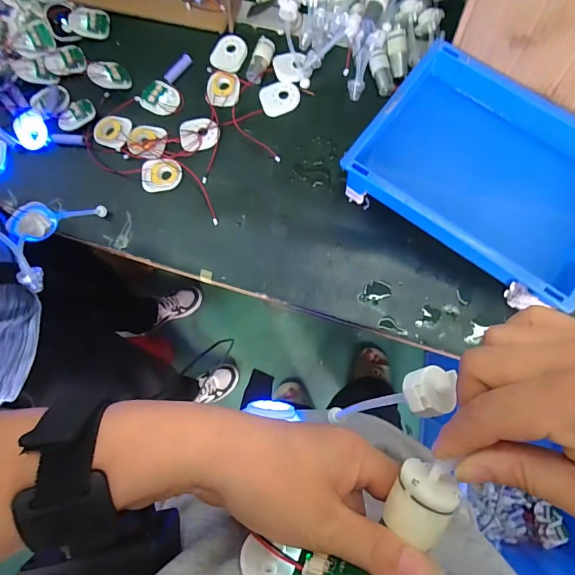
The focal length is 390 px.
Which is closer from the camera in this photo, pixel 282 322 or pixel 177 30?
pixel 177 30

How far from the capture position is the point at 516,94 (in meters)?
0.490

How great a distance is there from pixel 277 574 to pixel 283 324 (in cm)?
115.1

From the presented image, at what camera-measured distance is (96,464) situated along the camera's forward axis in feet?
0.536

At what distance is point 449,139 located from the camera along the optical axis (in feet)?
1.933

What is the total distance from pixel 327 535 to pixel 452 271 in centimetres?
43.3

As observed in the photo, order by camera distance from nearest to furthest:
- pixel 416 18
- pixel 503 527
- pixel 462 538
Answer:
1. pixel 462 538
2. pixel 416 18
3. pixel 503 527

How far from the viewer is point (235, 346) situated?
127.1 centimetres

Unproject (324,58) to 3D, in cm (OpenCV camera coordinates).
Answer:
(5.6, -34.7, 58.9)

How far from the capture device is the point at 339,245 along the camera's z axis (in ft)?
1.769

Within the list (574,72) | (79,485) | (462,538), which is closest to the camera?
(79,485)

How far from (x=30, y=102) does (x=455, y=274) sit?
680 millimetres

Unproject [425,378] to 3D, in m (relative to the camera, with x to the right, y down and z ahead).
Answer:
(0.076, 0.050, 0.216)

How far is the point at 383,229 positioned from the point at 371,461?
0.404m

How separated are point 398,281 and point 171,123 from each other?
0.409 metres

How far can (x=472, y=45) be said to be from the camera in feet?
1.595

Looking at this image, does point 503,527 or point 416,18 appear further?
point 503,527

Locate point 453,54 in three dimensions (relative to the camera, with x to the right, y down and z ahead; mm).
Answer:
(211, -296, 493)

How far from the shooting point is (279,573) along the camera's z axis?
166mm

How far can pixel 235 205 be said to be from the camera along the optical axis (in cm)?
56.0

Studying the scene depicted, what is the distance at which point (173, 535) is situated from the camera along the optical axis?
0.208 metres

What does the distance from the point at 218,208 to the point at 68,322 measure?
0.431 meters

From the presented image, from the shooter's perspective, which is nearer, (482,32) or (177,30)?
(482,32)
